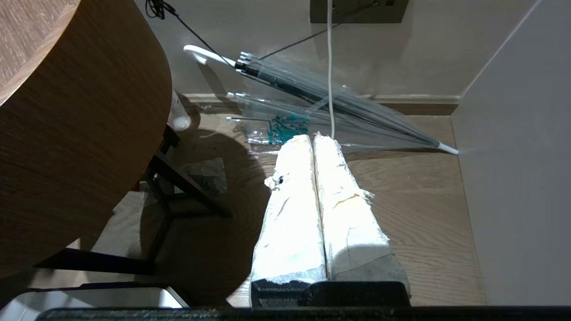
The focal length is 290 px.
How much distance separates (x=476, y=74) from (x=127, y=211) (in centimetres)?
94.3

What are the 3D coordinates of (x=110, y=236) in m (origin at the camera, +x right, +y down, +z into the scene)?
(-0.458, 0.192, 0.747)

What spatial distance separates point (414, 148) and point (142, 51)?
67.8 cm

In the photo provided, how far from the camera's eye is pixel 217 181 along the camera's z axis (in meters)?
0.784

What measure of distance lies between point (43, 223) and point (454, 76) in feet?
2.635

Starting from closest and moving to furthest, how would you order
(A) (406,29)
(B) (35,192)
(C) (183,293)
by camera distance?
(B) (35,192) → (A) (406,29) → (C) (183,293)

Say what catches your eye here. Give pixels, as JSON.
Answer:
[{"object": "white cable", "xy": [330, 67]}, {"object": "clear folded umbrella", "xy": [321, 103]}]

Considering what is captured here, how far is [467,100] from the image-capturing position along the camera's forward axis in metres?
0.725

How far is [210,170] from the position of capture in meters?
0.797

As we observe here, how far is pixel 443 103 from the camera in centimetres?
77.6

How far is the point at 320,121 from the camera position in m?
0.724

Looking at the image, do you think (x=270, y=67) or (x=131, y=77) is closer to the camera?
(x=131, y=77)

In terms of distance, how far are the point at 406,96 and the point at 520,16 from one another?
0.288 metres

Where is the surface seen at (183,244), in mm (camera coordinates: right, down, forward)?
(-260, 205, 728)

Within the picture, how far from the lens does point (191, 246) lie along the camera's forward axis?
0.725 m

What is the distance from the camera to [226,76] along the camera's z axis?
72.5 cm

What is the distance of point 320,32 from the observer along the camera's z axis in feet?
1.920

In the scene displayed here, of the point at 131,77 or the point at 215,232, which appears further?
the point at 215,232
